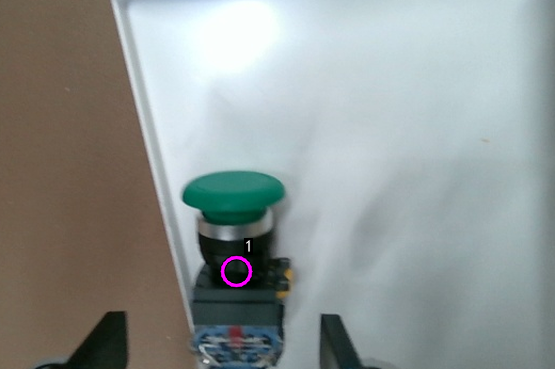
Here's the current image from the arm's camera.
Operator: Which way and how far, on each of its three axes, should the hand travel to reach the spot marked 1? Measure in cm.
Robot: 0.2 centimeters right, 0.8 centimeters up, 5.0 centimeters forward
